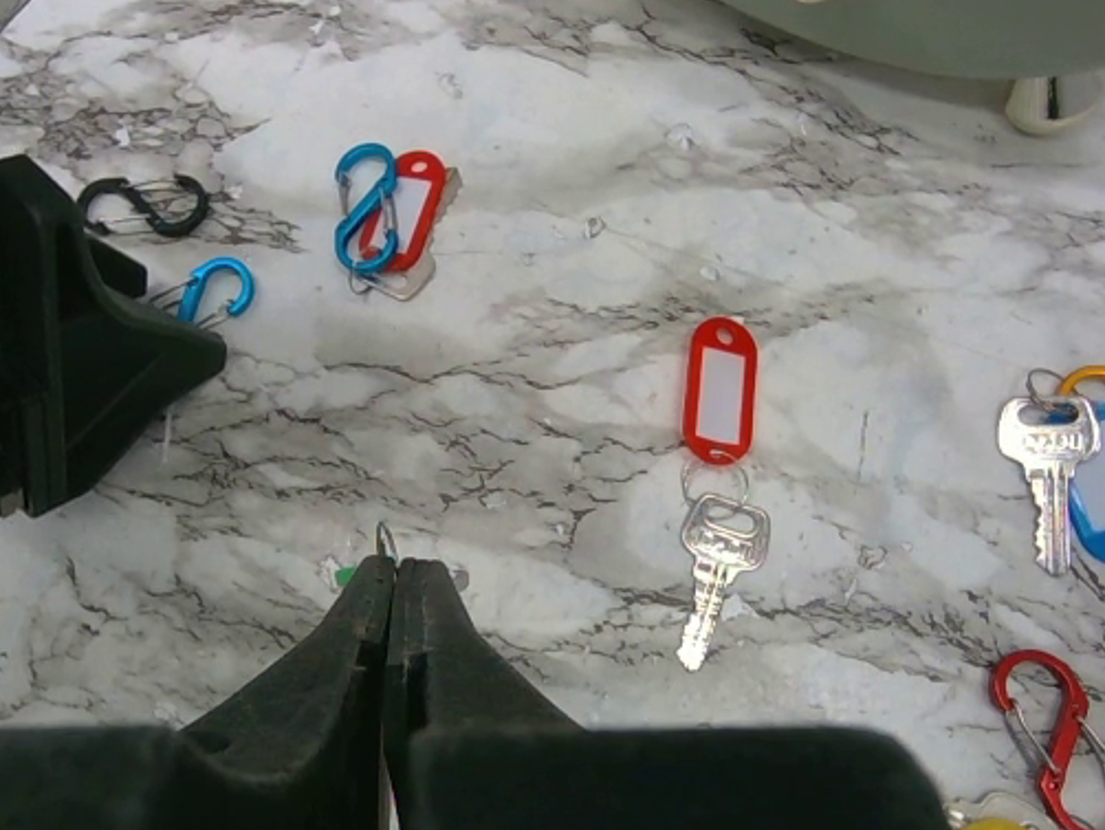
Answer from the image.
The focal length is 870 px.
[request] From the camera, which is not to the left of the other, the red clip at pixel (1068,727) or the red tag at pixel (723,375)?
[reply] the red clip
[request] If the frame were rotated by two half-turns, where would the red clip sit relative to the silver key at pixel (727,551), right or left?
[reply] right
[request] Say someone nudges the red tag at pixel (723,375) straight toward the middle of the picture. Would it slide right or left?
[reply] left
